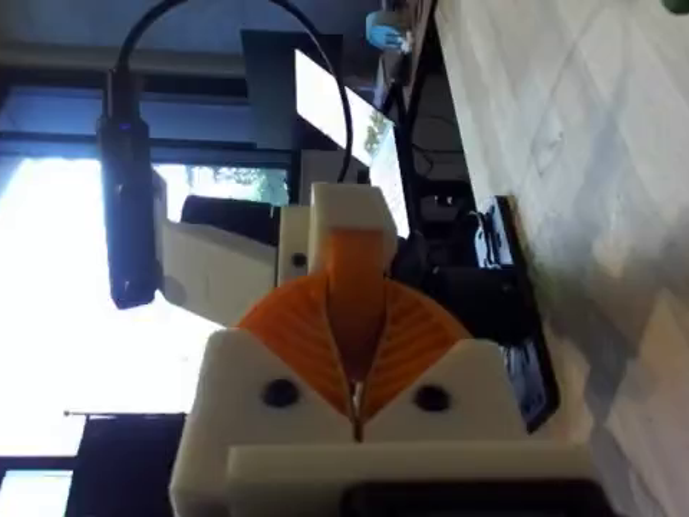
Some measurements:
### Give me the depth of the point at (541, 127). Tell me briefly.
Roughly 1.3 ft.

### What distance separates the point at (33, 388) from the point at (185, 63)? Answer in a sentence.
The distance is about 6.6 ft.

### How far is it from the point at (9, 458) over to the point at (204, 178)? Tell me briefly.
Close to 5.6 ft.

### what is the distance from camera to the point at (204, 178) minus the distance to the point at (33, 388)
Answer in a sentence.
That's about 2.4 ft.

